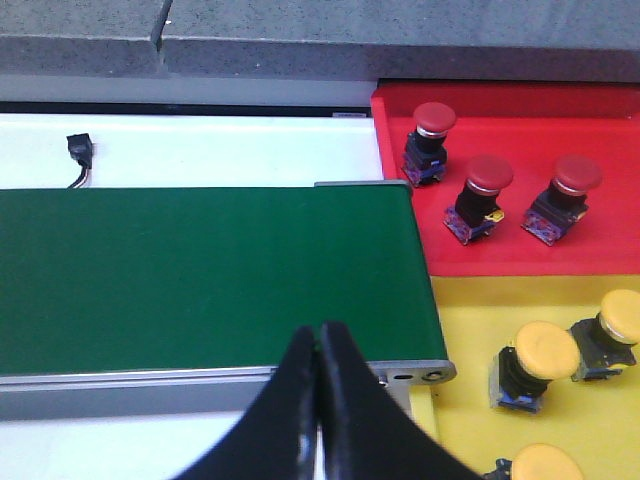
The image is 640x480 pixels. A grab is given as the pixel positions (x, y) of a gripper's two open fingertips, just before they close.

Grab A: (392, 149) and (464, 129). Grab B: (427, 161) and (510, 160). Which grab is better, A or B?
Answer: A

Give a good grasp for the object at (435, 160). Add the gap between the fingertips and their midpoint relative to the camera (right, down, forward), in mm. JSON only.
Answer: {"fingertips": [[398, 133], [460, 146]], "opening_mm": 58, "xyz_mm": [104, -82, 459]}

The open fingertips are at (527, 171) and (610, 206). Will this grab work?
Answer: Yes

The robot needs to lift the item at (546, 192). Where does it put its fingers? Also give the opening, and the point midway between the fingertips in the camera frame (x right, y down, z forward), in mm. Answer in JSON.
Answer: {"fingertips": [[537, 175], [594, 213]], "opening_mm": 55, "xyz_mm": [209, -29, 418]}

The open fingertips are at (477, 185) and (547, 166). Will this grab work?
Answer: No

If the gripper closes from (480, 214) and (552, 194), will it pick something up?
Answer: No

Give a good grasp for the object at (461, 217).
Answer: [[446, 183], [514, 208]]

